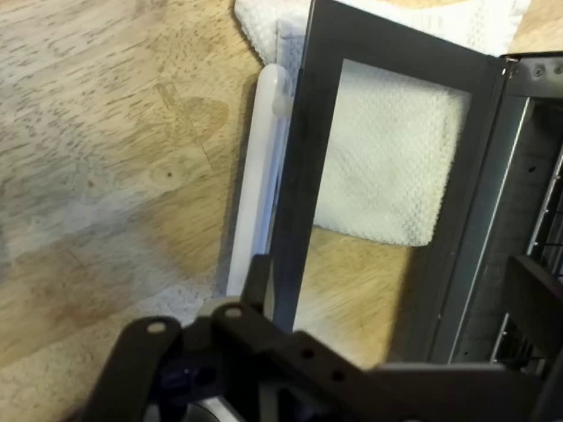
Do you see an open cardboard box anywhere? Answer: no
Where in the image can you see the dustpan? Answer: I can't find the dustpan in this picture.
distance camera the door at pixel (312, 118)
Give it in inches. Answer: roughly 10.0 in
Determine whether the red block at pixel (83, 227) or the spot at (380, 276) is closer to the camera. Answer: I can't find the red block in this picture.
